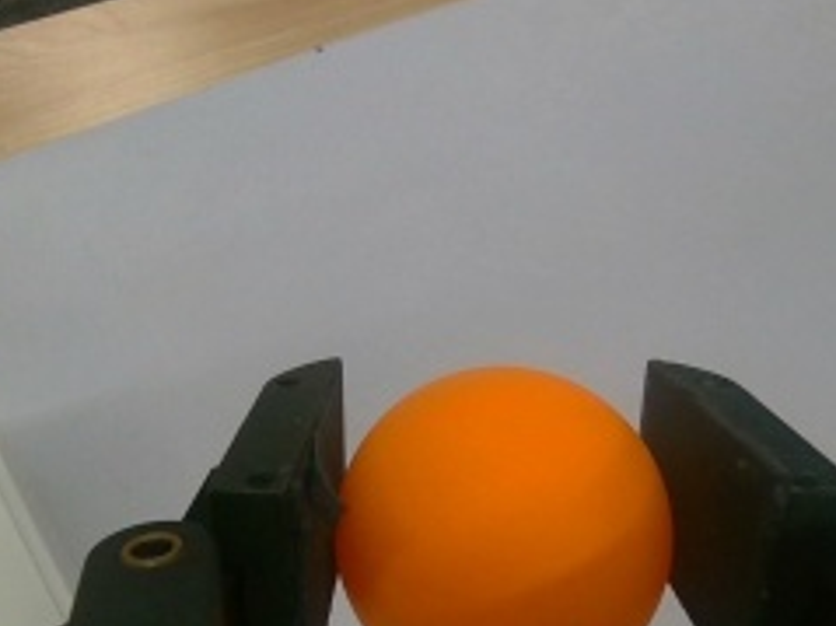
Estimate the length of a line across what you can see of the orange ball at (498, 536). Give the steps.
Actual size ~ 4.1 cm
Edge pixels: (337, 536), (669, 536)
Apparent size = 669 - 337 = 332 px
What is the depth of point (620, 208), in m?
0.33
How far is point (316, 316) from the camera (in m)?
0.29
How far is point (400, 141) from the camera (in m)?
0.33
